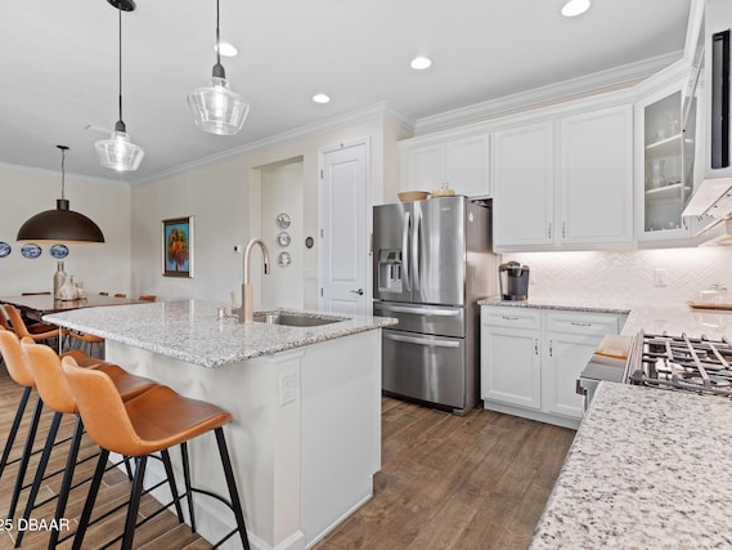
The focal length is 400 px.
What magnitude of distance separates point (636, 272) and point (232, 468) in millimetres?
3096

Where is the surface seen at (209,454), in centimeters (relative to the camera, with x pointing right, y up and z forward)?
(-70, -80, 179)

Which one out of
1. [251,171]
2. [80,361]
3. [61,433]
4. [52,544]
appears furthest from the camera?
[251,171]

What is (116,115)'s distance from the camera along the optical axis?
4.04 meters

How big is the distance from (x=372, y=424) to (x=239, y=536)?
2.48 feet

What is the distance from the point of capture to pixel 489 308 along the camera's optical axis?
10.5 feet

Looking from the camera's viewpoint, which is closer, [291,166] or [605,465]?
[605,465]

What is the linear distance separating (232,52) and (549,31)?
216 cm

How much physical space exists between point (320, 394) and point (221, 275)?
421 centimetres

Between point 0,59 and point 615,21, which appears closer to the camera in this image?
point 615,21

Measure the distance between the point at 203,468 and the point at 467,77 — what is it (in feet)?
10.5

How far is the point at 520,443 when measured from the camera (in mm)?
2661

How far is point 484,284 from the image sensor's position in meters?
3.42

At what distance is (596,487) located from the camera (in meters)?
0.53

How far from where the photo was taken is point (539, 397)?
297 cm

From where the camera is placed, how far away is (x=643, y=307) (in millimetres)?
2765

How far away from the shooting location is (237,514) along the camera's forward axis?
1.51 metres

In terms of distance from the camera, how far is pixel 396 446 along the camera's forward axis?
2634 mm

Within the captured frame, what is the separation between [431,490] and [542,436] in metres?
1.11

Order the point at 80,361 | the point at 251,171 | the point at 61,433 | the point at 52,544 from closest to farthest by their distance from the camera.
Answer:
the point at 52,544, the point at 80,361, the point at 61,433, the point at 251,171

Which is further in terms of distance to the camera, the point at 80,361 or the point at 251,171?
the point at 251,171

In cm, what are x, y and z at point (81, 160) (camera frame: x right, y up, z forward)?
(-401, 162, 570)

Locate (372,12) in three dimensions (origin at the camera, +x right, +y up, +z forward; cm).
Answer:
(4, 158, 238)
